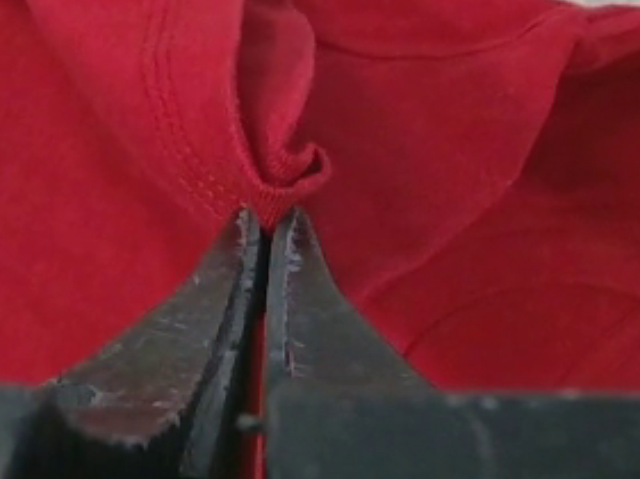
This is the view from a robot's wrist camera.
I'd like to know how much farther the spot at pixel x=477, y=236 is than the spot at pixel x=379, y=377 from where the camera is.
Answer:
Behind the spot at pixel x=379, y=377, at a greater camera distance, sits the spot at pixel x=477, y=236, by 227 millimetres.
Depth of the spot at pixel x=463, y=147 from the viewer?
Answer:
The distance between the lens and the spot at pixel x=463, y=147 is 296 millimetres.
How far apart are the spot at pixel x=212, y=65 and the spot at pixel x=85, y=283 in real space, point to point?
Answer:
The estimated distance from the spot at pixel x=85, y=283 to the spot at pixel x=212, y=65 is 178 millimetres.
